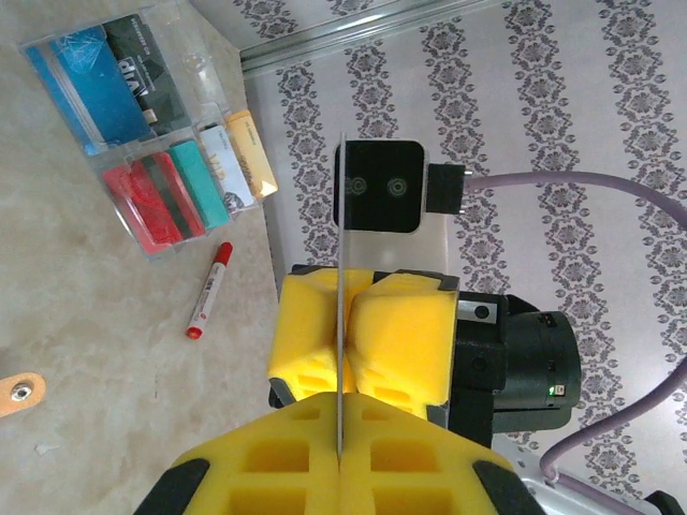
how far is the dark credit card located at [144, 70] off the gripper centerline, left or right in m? left 0.165 m
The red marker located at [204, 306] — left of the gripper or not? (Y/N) Y
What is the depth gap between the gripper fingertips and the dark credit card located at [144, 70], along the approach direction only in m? 0.316 m
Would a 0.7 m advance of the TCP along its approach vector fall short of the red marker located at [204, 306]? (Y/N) N
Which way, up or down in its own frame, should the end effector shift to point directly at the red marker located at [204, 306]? down
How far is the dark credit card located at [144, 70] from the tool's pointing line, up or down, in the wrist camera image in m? up 0.062 m
